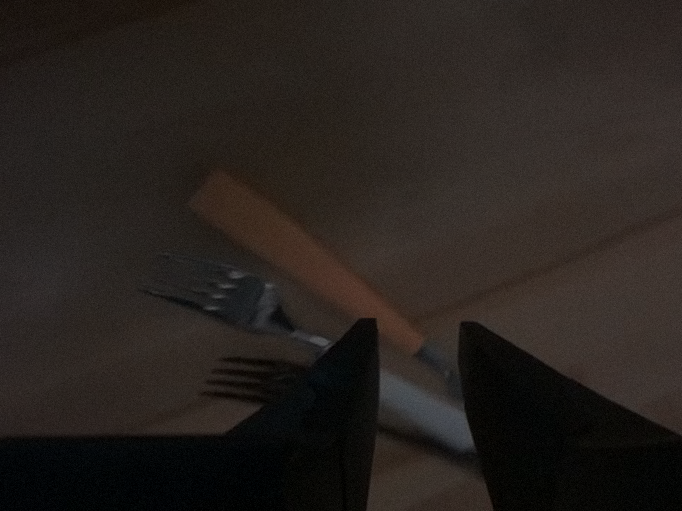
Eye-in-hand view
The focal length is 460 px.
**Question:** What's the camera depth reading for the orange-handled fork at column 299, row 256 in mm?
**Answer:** 183 millimetres.

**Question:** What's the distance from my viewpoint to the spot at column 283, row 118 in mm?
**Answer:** 172 millimetres.

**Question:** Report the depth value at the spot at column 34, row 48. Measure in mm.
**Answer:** 158 millimetres.

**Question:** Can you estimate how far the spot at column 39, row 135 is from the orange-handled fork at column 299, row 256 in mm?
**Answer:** 98 millimetres.

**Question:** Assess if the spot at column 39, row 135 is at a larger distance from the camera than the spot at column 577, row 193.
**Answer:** Nope.

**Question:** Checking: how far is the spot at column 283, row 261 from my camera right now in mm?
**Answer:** 183 millimetres.

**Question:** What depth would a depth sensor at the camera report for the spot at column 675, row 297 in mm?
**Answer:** 216 millimetres.

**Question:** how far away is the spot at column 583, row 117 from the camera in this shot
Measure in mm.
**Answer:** 185 millimetres.

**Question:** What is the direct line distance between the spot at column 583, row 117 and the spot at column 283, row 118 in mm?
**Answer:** 123 millimetres.

